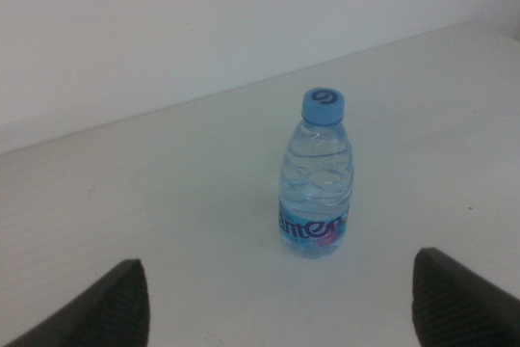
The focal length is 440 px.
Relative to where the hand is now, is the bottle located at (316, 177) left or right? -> right
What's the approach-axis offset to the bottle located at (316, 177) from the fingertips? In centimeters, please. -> 22.9 centimeters
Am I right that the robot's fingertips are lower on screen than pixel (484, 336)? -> no
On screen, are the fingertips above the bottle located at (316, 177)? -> no
